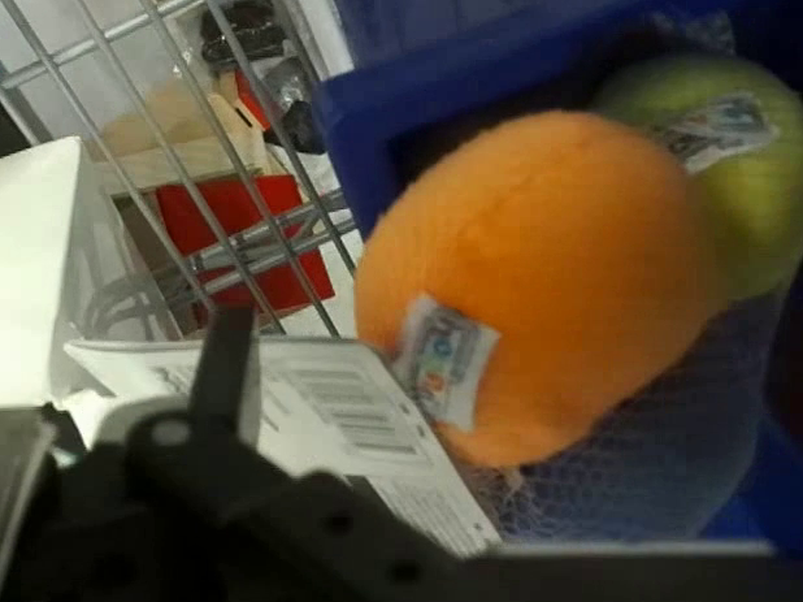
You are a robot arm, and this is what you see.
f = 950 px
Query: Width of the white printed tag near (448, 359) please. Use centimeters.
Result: Somewhere near 1.6 centimeters.
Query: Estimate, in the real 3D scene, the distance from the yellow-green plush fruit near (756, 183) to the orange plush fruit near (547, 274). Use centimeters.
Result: It comes to 5.2 centimeters.
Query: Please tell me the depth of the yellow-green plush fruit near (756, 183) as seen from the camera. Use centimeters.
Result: Looks like 18.6 centimeters.
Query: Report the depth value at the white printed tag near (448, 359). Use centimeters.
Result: About 17.3 centimeters.
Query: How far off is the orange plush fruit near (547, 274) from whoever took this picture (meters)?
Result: Roughly 0.167 meters from the viewpoint.
